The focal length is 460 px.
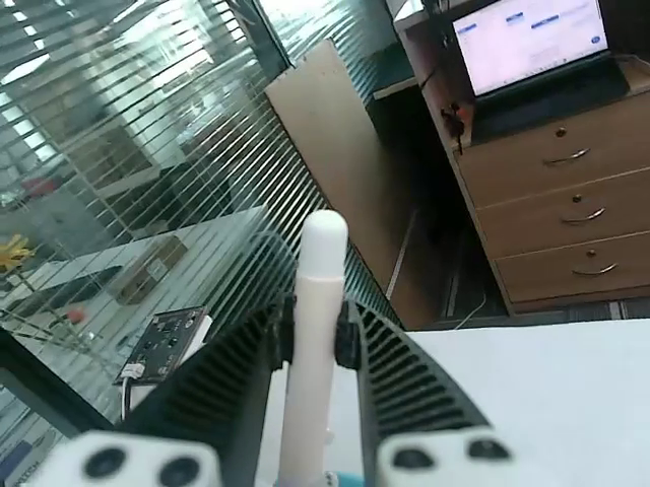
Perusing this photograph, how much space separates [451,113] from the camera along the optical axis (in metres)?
1.18

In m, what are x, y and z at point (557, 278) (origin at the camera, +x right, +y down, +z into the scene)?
(0.654, 0.111, 1.275)

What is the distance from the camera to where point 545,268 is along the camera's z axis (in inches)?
49.89

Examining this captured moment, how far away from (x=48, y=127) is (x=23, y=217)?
144mm

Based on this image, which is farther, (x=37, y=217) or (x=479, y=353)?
(x=37, y=217)

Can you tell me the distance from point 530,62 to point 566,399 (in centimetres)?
99.6

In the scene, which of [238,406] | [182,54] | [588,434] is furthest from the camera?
[182,54]

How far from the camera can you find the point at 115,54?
2.629 ft

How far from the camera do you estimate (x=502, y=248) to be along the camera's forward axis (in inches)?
50.17

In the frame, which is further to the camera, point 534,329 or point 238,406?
point 534,329

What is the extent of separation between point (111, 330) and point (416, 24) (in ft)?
3.02

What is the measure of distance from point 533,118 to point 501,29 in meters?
0.25

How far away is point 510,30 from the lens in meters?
1.13

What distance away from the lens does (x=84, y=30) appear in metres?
0.76

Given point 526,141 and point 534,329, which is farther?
point 526,141

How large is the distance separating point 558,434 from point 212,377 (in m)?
0.40

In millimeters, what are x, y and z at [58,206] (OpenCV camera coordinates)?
(-396, -48, 702)

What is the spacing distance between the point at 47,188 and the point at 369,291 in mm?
817

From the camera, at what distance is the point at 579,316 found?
1249mm

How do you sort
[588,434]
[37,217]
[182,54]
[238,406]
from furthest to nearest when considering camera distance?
[182,54] > [37,217] > [588,434] > [238,406]

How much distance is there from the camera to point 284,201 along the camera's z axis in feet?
3.62

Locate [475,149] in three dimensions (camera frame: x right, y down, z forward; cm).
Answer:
(38.0, -21.5, 112.2)

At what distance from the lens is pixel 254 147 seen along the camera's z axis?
3.422 ft
